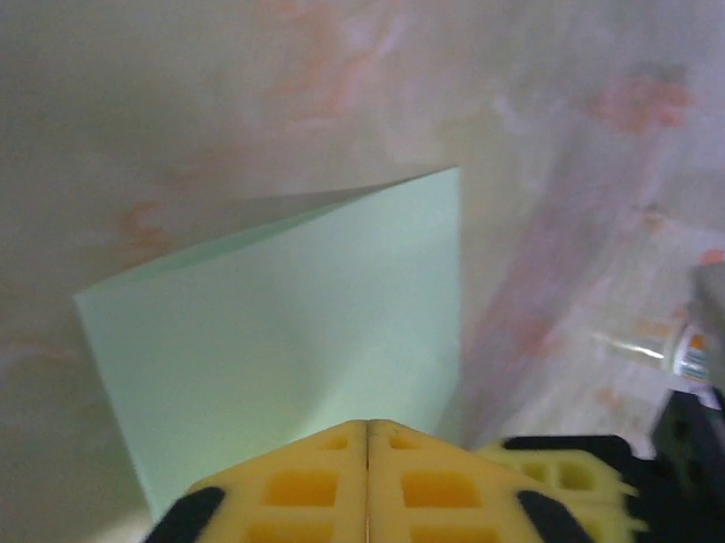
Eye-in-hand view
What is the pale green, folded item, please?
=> A folded piece of paper.
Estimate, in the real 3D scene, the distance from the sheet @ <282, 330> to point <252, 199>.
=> 2.9 cm.
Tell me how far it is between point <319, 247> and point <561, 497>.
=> 9.9 cm.
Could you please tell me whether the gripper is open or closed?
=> The gripper is closed, with its two fingertips together.
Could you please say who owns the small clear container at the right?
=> I can't tell from the photo.
